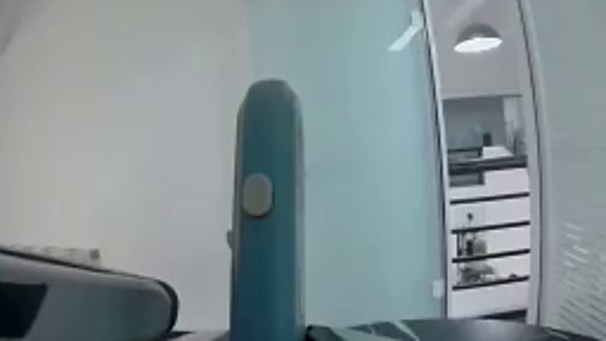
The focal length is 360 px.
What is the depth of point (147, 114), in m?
1.988
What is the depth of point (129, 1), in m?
2.030
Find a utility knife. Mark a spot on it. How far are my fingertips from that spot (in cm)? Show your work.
Where the fingertips would meet: pixel (264, 322), depth ≈ 10.7 cm
Utility knife: pixel (268, 230), depth ≈ 8.9 cm
Ahead = object depth − fingertip depth = 8.9 − 10.7 = -1.8 cm
Right of the fingertips ≈ 0.2 cm
Down from the fingertips ≈ -3.4 cm
Distance = √(ahead² + right² + down²) = √((-1.8)² + 0.2² + (-3.4)²) = 3.9 cm
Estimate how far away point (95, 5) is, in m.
2.062
